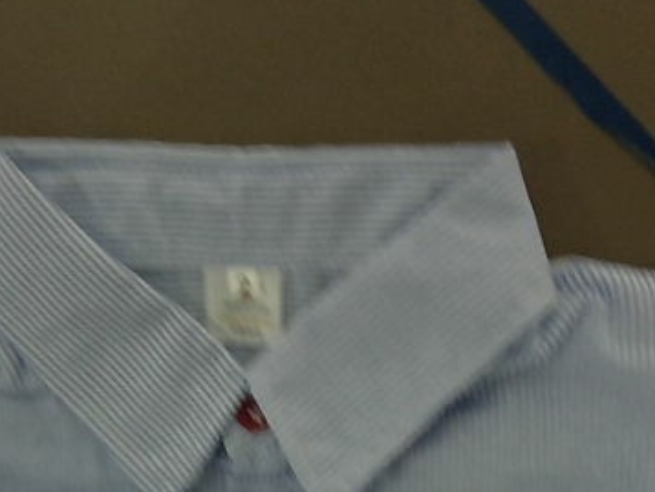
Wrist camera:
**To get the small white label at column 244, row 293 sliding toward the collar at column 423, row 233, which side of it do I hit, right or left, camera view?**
Left.

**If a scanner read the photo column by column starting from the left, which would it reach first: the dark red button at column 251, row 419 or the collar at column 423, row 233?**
The dark red button.

